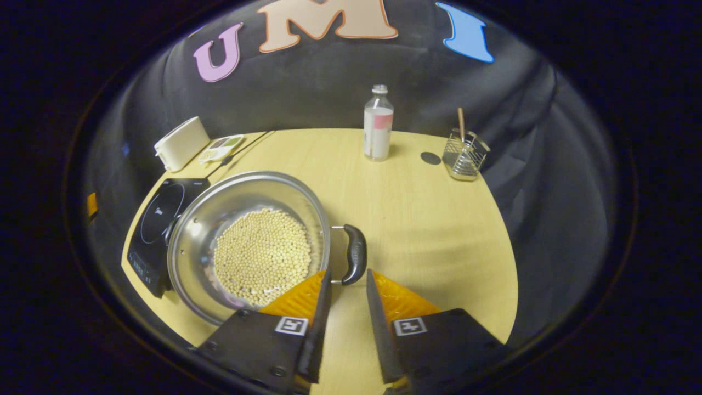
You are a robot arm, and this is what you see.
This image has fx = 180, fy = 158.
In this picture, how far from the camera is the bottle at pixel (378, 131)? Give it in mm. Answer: 335
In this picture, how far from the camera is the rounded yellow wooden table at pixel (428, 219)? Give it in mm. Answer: 290
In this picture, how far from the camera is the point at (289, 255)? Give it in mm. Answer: 245
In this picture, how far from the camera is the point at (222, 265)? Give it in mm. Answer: 219
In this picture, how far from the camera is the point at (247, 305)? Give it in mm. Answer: 179
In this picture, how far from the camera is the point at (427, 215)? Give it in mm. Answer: 295
